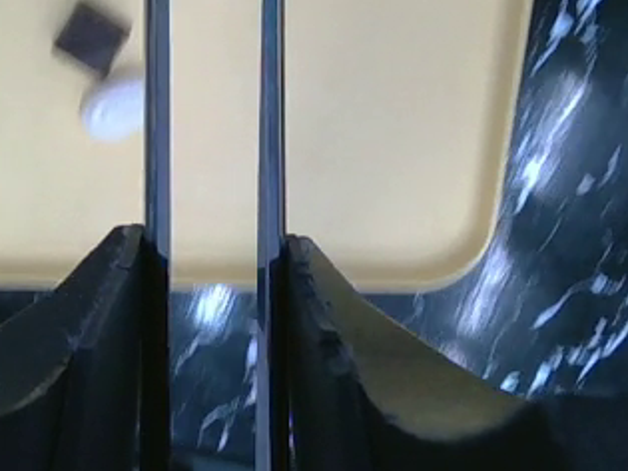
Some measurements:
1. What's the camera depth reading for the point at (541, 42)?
37.1 centimetres
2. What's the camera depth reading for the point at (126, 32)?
32.7 centimetres
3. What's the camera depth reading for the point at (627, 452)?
3.5 centimetres
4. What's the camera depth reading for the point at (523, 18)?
35.4 centimetres
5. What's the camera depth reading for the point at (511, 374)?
44.4 centimetres
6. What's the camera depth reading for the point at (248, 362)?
41.1 centimetres
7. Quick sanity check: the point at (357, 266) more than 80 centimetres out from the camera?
No
